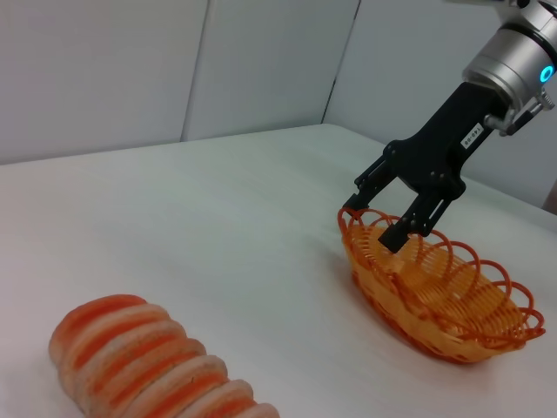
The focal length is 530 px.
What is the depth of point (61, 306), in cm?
29.8
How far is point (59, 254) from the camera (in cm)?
34.4
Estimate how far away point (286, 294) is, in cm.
37.5
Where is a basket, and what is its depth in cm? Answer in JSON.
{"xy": [433, 293], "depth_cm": 43.0}
